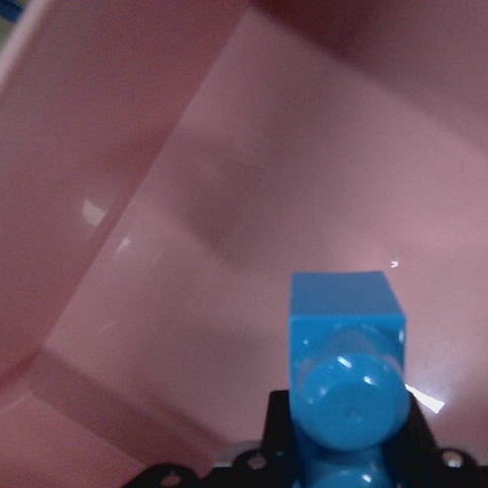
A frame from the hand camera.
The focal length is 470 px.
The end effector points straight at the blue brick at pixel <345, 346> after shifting 3 millimetres left and 33 millimetres up.
